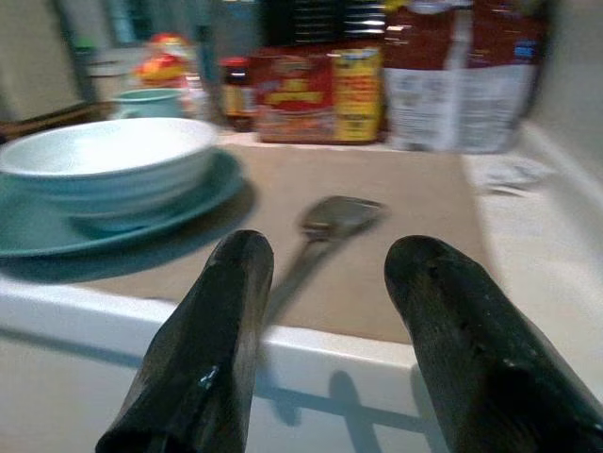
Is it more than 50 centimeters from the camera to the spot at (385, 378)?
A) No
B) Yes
A
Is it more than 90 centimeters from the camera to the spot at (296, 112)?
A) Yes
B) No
B
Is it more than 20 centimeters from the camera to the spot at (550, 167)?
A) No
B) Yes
B
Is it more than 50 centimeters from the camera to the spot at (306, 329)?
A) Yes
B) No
B
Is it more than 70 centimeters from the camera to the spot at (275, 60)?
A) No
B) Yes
A
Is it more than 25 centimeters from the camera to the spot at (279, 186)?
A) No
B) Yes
B
